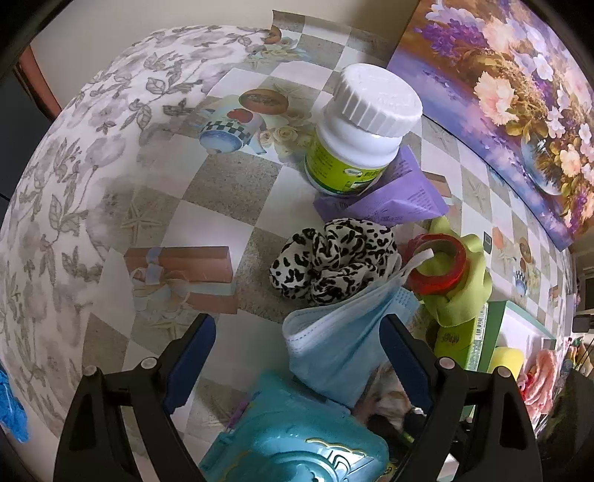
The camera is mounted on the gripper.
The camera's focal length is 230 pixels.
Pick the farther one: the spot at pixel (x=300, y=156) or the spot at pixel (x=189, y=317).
spot at pixel (x=300, y=156)
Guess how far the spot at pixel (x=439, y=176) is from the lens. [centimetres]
21.3
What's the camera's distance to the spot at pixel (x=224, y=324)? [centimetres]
15.4
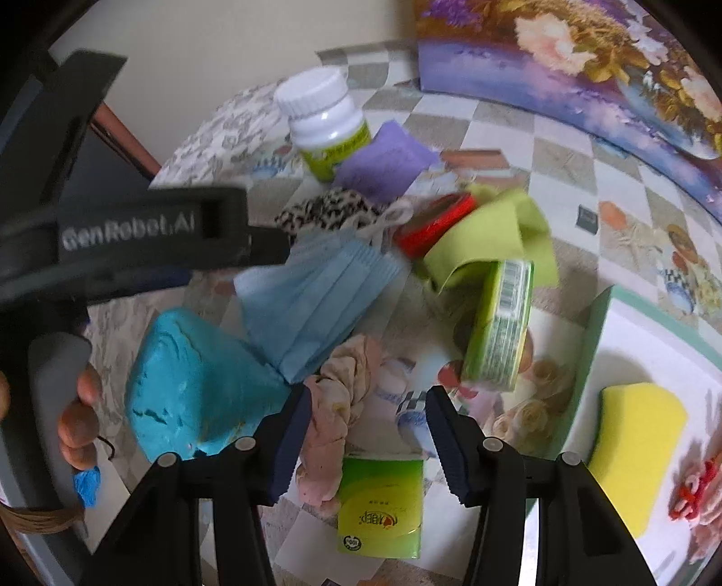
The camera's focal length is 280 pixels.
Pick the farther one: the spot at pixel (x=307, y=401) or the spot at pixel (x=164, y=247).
spot at pixel (x=307, y=401)
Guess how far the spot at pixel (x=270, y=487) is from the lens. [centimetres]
5.9
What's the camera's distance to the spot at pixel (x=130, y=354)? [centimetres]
24.4
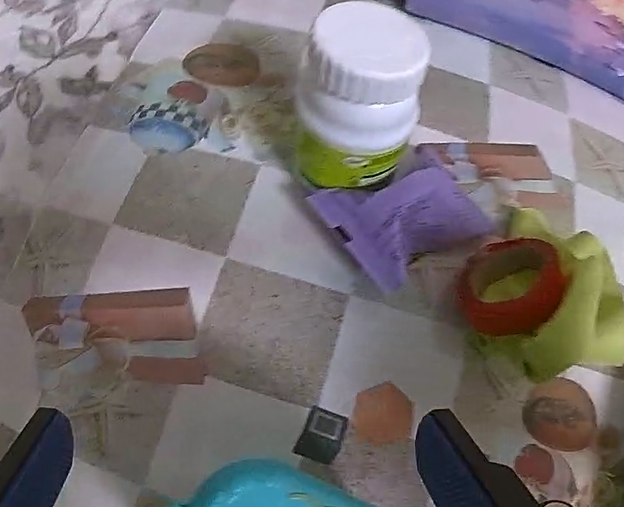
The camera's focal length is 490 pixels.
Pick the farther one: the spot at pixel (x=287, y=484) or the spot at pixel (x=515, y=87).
spot at pixel (x=515, y=87)
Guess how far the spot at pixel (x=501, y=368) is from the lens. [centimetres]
23.9
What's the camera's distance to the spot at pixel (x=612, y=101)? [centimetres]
33.9
